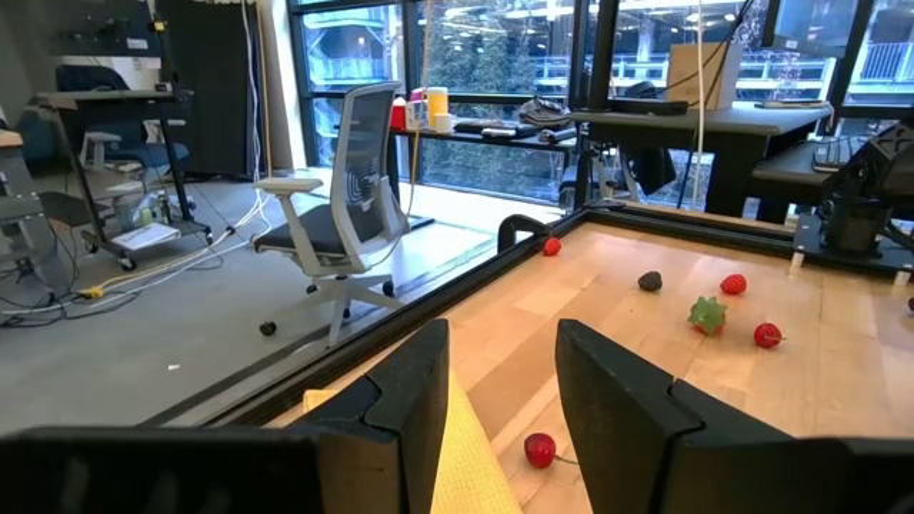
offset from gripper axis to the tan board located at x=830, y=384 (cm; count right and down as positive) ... 31.0, 18.1
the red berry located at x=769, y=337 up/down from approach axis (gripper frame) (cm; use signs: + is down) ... 16.7
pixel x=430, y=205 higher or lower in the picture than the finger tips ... higher
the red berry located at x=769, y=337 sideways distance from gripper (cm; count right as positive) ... 28.8
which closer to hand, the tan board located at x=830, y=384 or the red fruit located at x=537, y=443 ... red fruit
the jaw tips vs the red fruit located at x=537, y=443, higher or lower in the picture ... higher
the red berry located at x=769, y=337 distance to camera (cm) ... 44.4
